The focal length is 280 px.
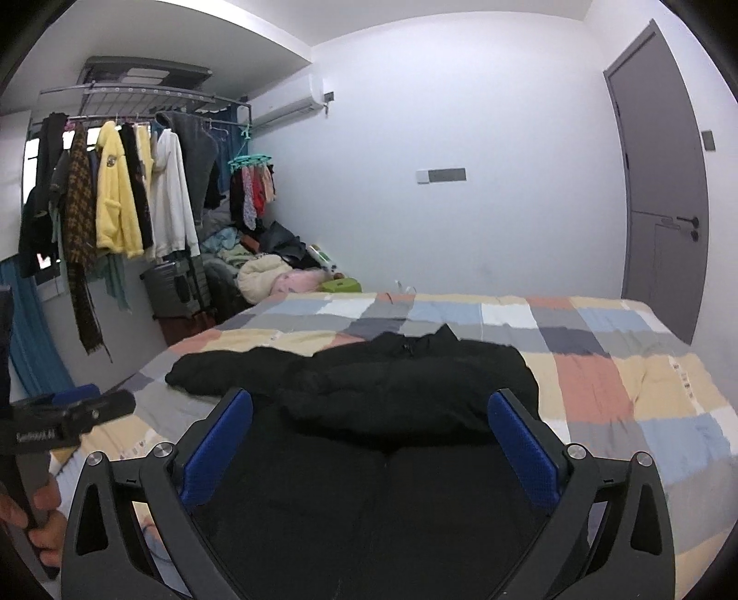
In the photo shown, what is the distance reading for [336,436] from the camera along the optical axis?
0.44 m

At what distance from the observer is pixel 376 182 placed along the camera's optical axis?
198.2 cm

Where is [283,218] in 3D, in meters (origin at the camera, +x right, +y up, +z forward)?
(-0.740, 0.804, 2.356)

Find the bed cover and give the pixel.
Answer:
(623, 369)

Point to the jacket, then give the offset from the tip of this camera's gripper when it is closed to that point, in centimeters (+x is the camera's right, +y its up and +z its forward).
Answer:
(392, 383), offset (4.3, -9.2, 34.5)

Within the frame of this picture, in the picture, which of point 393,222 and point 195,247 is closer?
point 195,247

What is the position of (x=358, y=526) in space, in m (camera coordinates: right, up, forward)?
(-0.010, -0.261, 0.267)

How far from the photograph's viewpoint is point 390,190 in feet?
6.47

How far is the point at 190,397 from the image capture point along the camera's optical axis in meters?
0.63

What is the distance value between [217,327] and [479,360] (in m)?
1.04

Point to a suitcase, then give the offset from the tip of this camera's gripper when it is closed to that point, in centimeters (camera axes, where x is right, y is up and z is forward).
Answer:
(171,286), offset (-144.1, 19.8, 160.1)

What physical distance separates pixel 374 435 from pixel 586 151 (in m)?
2.19

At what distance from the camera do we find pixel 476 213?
5.919ft

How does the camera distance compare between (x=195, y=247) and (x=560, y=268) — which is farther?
(x=560, y=268)

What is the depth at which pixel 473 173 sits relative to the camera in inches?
67.37

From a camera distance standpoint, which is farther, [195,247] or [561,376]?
[195,247]

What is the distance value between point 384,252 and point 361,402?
1822 mm

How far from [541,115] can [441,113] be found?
73.5cm

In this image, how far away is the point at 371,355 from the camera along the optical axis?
685 millimetres

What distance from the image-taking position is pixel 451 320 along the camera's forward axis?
0.91 m

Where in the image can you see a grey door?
(664, 194)
